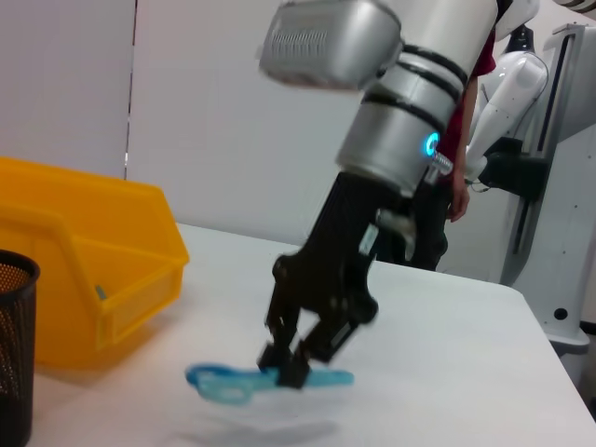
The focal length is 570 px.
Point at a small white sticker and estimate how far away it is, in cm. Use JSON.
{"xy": [367, 242], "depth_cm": 36.0}
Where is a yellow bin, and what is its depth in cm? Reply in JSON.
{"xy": [102, 237], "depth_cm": 52.2}
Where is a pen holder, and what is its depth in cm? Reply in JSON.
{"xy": [20, 272], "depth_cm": 34.1}
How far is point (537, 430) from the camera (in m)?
0.431
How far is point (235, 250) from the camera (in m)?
0.771
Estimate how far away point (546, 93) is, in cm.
191.9
